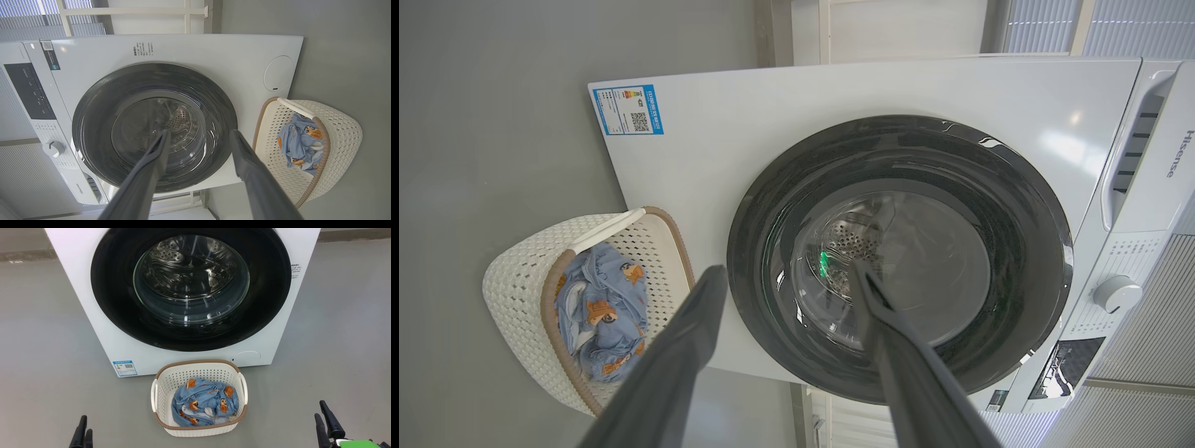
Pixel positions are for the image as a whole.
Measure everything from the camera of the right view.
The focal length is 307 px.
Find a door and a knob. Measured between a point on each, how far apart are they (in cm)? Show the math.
Door: at (772, 204), depth ≈ 39.8 cm
Knob: at (1115, 293), depth ≈ 37.1 cm
Difference across the image ≈ 44.9 cm
Depth difference = 39.8 - 37.1 = 2.7 cm
Total distance = √(difference across the image² + depth difference²) = √(44.9² + 2.7²) = 45.0 cm
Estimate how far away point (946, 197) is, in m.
0.37
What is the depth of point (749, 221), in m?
0.41
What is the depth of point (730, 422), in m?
0.97
